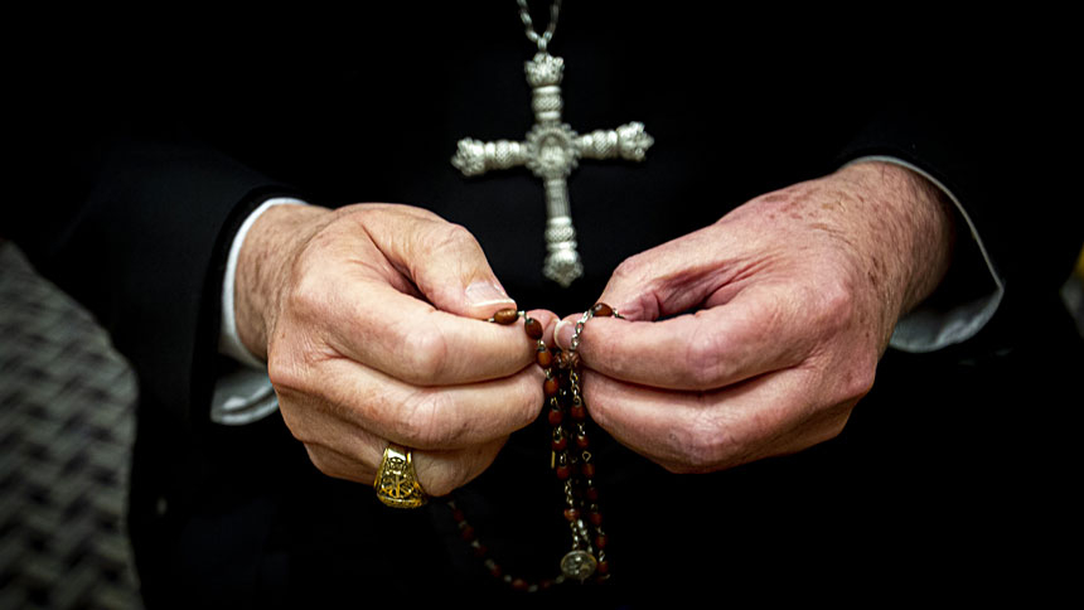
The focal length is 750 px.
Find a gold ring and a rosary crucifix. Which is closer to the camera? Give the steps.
Gold ring: at (398, 479), depth ≈ 22.6 cm
Rosary crucifix: at (552, 156), depth ≈ 28.9 cm
Compare the depths: 22.6 < 28.9
Closer to the camera: gold ring
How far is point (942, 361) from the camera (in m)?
0.337
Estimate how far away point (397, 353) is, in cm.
20.7
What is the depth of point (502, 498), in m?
0.336
